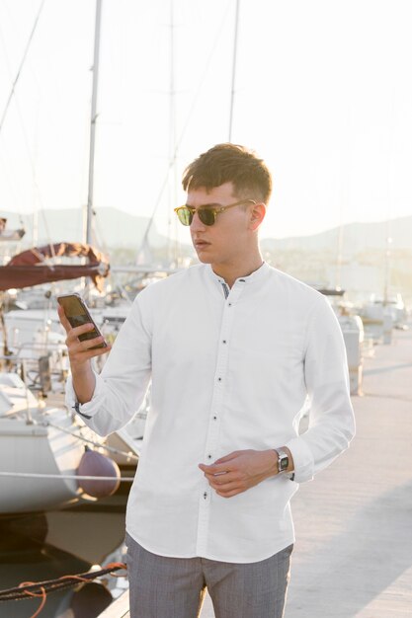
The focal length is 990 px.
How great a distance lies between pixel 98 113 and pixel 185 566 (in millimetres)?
16588

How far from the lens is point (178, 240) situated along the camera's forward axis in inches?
1094

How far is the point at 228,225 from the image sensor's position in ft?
8.89

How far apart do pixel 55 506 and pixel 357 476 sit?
521 cm

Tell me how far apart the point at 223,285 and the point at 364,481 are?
704cm

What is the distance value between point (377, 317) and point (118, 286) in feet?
101

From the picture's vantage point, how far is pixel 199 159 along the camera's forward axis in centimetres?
267

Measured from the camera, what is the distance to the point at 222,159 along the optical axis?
263 centimetres

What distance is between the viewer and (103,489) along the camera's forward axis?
12914mm

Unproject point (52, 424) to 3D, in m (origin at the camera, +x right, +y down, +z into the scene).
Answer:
(-1.95, 1.48, 12.53)

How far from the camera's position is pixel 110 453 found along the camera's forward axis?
50.0 ft

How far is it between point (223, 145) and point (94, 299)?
22777mm

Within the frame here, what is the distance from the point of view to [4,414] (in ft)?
40.8

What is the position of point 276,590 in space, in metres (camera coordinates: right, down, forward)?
(0.19, 0.75, 2.62)

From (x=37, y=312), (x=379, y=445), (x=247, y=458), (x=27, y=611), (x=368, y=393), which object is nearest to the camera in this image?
(x=247, y=458)

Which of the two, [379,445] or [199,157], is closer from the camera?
[199,157]

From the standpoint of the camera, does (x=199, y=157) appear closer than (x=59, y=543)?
Yes

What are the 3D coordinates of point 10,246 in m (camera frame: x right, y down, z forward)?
(-6.47, -2.08, 32.59)

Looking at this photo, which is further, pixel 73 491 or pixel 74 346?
pixel 73 491

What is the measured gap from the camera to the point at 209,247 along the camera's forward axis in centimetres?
273

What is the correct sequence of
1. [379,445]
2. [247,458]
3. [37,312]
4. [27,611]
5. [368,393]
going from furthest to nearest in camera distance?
[37,312], [368,393], [379,445], [27,611], [247,458]

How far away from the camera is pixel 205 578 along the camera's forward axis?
2.62 metres

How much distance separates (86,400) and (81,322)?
210 mm
